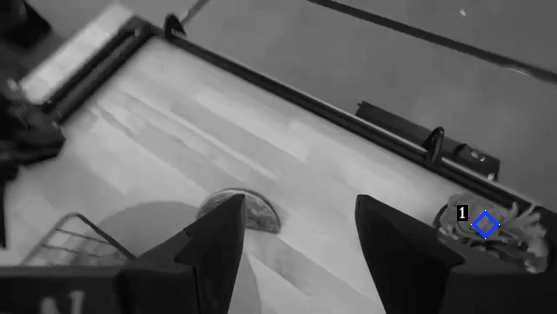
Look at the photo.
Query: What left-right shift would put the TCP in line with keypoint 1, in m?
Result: 0.284 to the right
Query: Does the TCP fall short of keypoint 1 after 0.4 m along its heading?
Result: No
